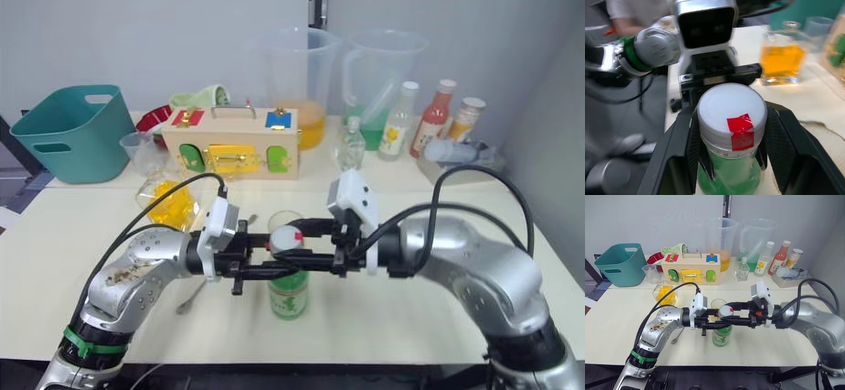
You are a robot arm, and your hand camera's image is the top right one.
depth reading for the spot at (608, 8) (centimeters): 81.9
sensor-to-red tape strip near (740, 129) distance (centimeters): 7.0
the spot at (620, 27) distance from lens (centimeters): 85.3
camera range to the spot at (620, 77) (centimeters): 25.8
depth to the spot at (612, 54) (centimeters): 24.7
